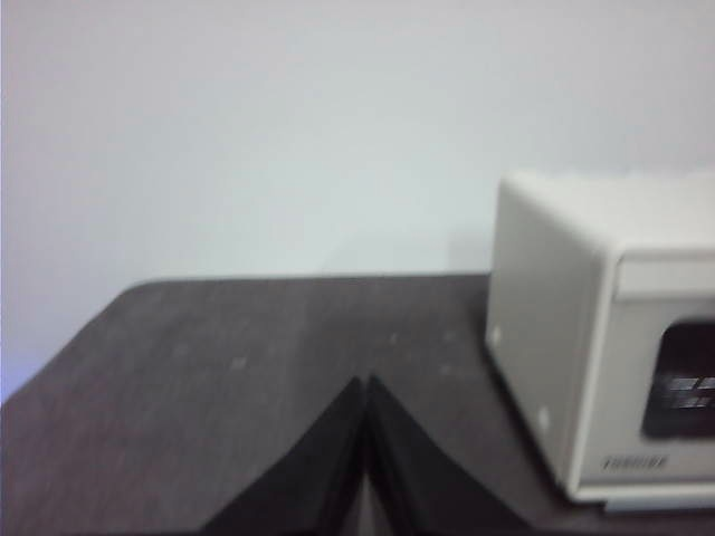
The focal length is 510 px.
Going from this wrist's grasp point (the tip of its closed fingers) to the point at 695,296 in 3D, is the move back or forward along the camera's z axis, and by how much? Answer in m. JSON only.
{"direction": "forward", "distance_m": 0.154}

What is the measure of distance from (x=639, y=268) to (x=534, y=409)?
15.6cm

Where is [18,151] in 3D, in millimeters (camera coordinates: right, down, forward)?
(-471, -159, 690)

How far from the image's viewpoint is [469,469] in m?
0.40

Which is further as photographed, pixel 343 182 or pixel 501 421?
pixel 343 182

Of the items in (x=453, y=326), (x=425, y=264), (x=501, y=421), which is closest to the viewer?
(x=501, y=421)

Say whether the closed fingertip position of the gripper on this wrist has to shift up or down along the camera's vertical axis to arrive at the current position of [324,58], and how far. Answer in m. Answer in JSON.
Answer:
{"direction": "up", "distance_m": 0.304}

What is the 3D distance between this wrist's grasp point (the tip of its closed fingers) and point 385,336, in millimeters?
481

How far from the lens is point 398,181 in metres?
0.73

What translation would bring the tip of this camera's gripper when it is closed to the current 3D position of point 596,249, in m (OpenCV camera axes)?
(0.125, -0.040, 0.156)

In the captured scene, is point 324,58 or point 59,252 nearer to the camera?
point 324,58

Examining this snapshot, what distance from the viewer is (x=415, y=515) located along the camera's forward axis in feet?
0.22

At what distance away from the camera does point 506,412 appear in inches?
18.25

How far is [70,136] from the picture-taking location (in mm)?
687

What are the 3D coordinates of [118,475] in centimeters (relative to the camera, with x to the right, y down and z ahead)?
(-19.2, 16.1, 39.7)

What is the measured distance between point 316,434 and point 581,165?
0.73m

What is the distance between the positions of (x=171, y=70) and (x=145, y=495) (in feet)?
1.71

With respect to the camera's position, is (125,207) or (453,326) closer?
(453,326)

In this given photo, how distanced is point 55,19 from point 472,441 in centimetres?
69.7

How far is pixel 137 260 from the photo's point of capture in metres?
0.76

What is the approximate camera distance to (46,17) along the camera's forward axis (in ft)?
2.09

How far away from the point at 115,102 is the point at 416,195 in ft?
1.39

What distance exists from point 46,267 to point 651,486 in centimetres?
79.0

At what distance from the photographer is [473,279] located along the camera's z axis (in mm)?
756

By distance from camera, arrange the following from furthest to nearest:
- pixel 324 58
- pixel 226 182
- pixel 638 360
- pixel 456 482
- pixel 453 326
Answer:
1. pixel 226 182
2. pixel 324 58
3. pixel 453 326
4. pixel 638 360
5. pixel 456 482

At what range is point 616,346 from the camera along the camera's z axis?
289mm

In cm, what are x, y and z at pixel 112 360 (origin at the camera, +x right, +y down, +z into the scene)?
(-27.8, 10.0, 55.8)
